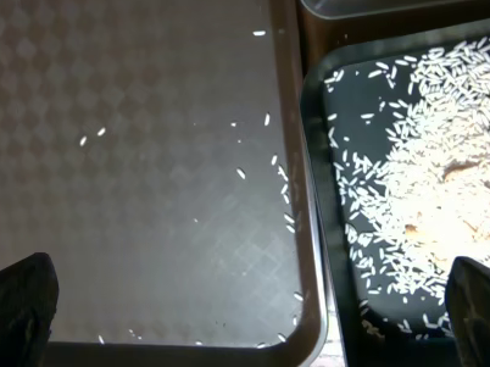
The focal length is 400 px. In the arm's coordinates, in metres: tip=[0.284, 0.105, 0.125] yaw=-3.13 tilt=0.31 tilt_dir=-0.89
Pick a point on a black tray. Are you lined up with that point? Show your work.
Black tray: at (360, 55)
Going straight down, the gripper lands at: (293, 164)
Offset right in the image ≈ 0.033 m
Offset up in the image ≈ 0.061 m
Image right, in the arm's axes = (cos(yaw), sin(yaw)) = (cos(-3.13), sin(-3.13)) = (-1.000, -0.012)
Image up, in the arm's axes = (-sin(yaw), cos(yaw)) = (0.012, -1.000)
Move = offset right * image right + offset up * image up = 0.033 * (-1.000, -0.012) + 0.061 * (0.012, -1.000) = (-0.032, -0.061) m
New position = tip + move = (0.284, 0.105) + (-0.032, -0.061) = (0.252, 0.044) m
Distance to move = sqrt((-0.032)^2 + (-0.061)^2) = 0.069 m
Lined up (within 0.02 m)? 0.069 >= 0.02, so no
